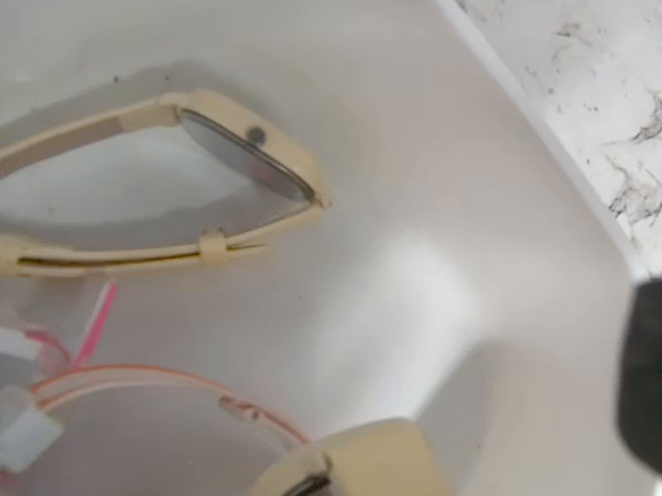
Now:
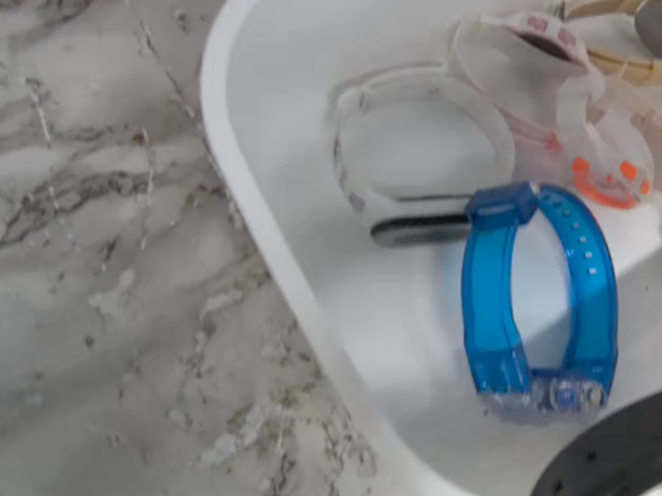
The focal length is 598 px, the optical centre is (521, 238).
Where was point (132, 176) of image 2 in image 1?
out of view
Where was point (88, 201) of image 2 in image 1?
out of view
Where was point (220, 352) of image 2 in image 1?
out of view
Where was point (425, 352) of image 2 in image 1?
out of view
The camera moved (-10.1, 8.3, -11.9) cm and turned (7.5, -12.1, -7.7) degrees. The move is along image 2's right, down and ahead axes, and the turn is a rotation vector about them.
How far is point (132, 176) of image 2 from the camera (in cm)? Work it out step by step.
In image 1: out of view, so can't triangulate
Estimated depth ≈ 19.1 cm
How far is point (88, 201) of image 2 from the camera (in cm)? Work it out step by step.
In image 1: out of view, so can't triangulate
Estimated depth ≈ 18.4 cm
